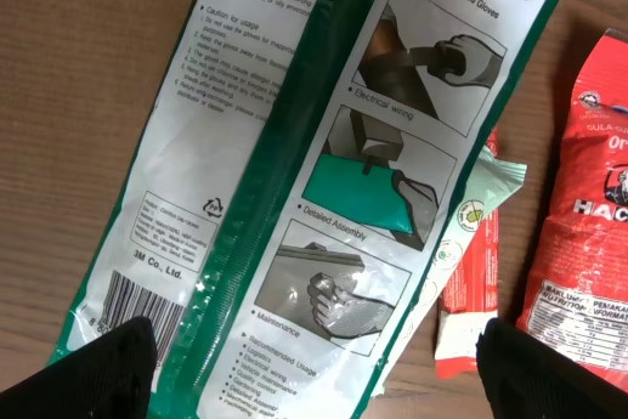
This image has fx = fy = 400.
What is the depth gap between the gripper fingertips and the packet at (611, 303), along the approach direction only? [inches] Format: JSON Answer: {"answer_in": 2.4}
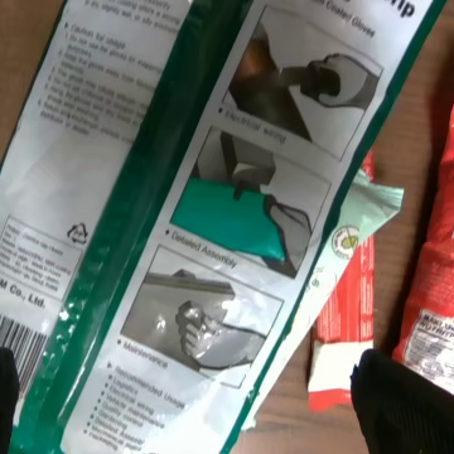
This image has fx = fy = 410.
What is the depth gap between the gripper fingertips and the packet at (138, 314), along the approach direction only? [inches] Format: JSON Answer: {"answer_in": 2.2}
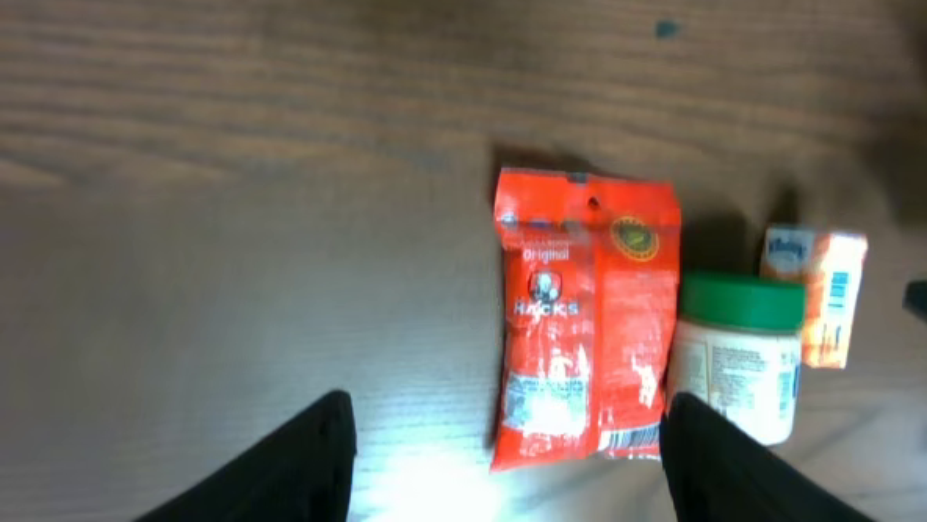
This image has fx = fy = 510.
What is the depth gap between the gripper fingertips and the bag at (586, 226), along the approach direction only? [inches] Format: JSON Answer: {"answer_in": 7.1}
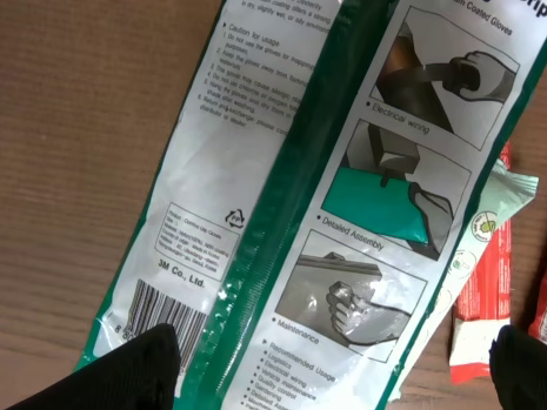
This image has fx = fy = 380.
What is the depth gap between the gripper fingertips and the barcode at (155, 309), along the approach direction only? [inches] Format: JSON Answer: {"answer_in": 2.2}
